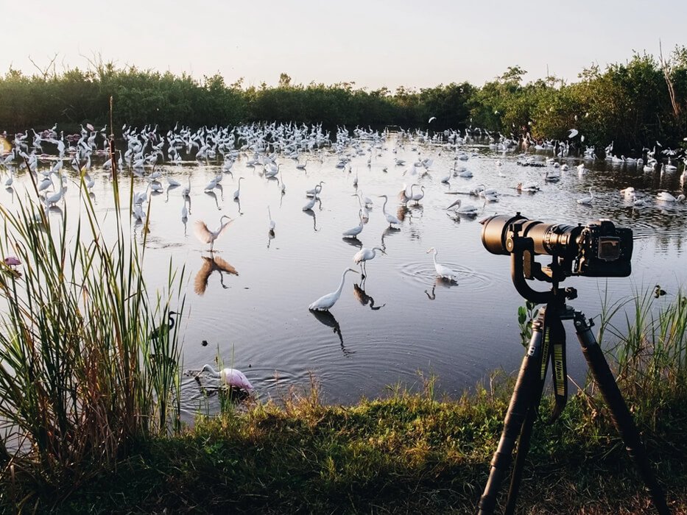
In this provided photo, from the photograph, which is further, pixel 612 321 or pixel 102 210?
pixel 102 210

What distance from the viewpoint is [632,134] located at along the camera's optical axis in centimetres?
2393

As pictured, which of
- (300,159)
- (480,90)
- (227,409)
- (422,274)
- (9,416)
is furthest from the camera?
(480,90)

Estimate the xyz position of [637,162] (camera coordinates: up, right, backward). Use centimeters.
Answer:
(321, 989, -2112)

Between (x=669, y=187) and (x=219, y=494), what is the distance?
16.0 meters

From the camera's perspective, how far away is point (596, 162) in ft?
74.5

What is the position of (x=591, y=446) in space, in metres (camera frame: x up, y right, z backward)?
(-0.87, 1.14, -2.89)

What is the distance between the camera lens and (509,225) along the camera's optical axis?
7.49ft

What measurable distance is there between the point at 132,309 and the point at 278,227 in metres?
7.35

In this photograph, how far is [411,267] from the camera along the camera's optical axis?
25.6 ft

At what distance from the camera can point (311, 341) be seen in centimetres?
531

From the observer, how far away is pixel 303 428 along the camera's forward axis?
121 inches

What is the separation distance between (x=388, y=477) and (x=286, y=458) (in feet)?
1.49

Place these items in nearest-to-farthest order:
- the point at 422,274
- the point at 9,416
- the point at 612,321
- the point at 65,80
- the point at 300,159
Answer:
the point at 9,416, the point at 612,321, the point at 422,274, the point at 300,159, the point at 65,80

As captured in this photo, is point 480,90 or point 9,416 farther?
point 480,90

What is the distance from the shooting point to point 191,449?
109 inches

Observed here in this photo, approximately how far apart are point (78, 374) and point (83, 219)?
8534 mm

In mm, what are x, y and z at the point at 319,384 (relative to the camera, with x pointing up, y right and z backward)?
(-888, -169, -4443)

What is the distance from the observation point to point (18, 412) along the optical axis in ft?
8.52

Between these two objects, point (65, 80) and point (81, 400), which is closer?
point (81, 400)

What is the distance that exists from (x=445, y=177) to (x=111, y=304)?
13352 millimetres

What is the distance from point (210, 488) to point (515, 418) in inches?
50.2

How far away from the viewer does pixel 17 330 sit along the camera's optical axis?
8.04 ft
